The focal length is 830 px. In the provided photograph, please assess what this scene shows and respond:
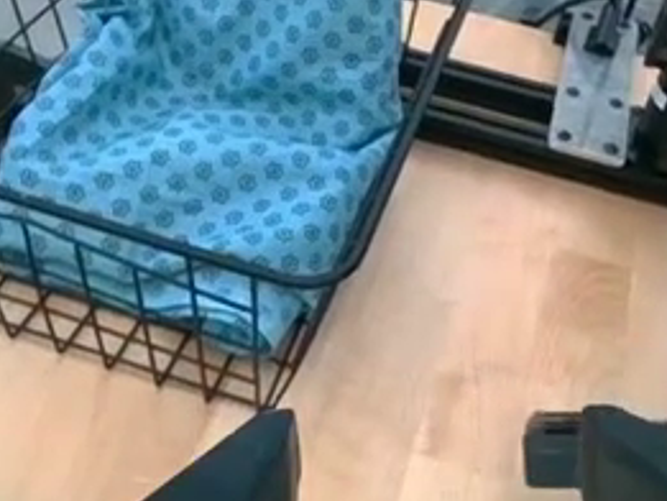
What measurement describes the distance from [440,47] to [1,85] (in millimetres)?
266

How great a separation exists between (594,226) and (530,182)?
0.164ft

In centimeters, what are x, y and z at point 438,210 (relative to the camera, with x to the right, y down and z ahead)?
(6.3, -2.3, 49.5)

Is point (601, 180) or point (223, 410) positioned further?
point (601, 180)

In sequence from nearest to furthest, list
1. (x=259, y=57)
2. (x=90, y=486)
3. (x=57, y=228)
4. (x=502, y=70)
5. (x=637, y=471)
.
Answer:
(x=637, y=471)
(x=90, y=486)
(x=57, y=228)
(x=259, y=57)
(x=502, y=70)

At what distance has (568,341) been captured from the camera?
0.433m

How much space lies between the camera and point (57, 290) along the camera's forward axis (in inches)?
16.52

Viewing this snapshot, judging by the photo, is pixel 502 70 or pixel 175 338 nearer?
pixel 175 338

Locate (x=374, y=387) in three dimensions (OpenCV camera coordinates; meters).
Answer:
(0.020, 0.067, 0.401)

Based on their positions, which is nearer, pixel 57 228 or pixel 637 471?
pixel 637 471

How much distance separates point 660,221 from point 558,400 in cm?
16.6

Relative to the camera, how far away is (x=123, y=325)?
41.4 cm

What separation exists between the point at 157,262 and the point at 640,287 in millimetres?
268

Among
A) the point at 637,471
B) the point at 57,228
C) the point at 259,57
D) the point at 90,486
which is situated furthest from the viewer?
the point at 259,57

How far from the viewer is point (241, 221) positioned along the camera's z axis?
415mm

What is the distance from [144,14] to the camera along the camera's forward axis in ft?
1.570

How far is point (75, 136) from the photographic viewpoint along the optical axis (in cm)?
42.5

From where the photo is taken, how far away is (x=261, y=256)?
0.389 m

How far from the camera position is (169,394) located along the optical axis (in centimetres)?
38.7

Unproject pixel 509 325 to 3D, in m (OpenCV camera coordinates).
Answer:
(0.094, 0.040, 0.437)

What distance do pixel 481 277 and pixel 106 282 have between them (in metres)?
0.200

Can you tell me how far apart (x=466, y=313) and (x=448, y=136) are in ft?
0.476

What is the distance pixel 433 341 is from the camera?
425 mm
